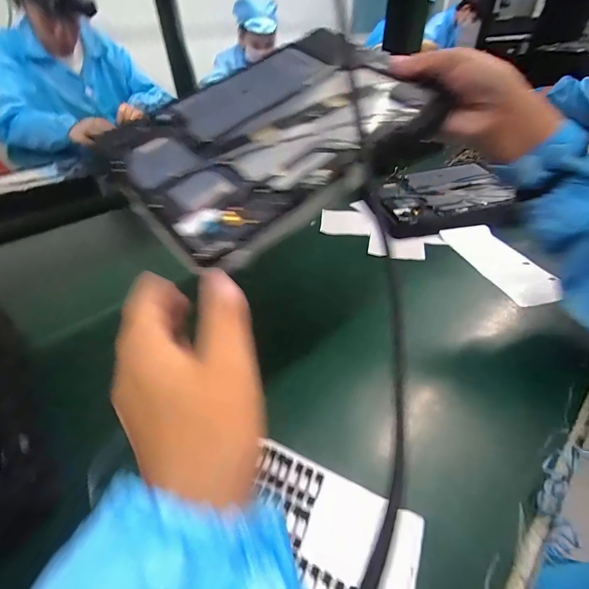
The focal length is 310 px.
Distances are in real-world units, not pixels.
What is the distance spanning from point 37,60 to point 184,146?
1.14 m

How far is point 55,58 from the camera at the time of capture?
0.94 metres

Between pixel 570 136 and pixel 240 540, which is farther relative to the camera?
pixel 570 136

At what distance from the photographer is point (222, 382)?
0.12 meters

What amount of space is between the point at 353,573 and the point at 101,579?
13.5 centimetres

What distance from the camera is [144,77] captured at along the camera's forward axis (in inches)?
44.18

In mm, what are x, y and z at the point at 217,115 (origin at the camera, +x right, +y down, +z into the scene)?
(-58, -135, 237)

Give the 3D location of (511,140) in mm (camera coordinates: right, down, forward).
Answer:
(177, -125, 255)

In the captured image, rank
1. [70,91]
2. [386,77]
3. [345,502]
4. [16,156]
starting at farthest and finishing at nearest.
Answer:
[70,91] → [16,156] → [386,77] → [345,502]

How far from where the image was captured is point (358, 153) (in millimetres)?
212

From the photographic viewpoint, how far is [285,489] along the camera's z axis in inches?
7.87

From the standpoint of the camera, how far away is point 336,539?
18.2cm

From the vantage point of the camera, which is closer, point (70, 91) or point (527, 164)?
point (527, 164)

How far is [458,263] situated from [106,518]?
15.76 inches

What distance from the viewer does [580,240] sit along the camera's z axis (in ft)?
0.75

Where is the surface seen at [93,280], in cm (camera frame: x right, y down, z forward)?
(-28.5, -1.9, 44.7)

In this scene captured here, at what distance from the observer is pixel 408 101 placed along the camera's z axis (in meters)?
0.24

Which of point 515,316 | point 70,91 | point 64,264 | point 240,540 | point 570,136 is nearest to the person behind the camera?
point 240,540

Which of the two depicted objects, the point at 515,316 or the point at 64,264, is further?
the point at 64,264

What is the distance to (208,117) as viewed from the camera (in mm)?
236

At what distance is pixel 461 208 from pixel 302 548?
432 millimetres

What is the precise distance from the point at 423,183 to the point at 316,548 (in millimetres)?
504

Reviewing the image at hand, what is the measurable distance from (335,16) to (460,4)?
94.0cm
